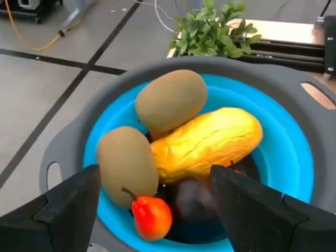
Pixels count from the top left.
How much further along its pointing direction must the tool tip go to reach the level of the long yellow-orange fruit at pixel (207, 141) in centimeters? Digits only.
10.1
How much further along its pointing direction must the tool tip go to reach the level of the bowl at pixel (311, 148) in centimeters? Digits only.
7.0
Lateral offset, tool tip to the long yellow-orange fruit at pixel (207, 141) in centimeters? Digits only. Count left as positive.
-5.3
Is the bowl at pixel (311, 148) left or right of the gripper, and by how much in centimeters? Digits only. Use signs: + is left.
-12.3
